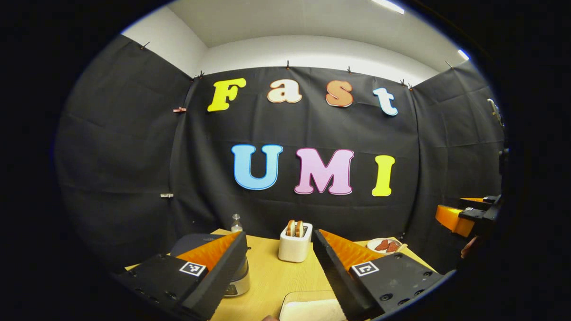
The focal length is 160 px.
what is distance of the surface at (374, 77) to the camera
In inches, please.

35.9 inches

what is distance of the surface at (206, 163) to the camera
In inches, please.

38.9 inches

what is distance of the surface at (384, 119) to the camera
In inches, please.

34.6 inches

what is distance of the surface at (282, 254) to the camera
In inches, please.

22.6 inches

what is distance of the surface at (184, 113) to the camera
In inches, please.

41.3 inches

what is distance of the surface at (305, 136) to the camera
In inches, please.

37.5 inches

